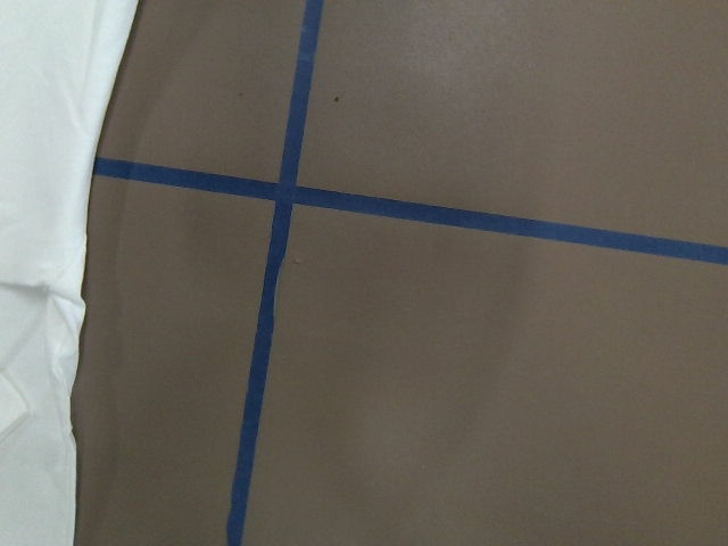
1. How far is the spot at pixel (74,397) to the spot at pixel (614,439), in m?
0.309
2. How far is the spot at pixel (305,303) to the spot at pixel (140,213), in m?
0.107
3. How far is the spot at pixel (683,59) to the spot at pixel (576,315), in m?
0.162
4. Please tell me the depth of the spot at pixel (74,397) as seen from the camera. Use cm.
29.7
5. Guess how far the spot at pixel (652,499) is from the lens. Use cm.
30.3
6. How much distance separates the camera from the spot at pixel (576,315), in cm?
30.3
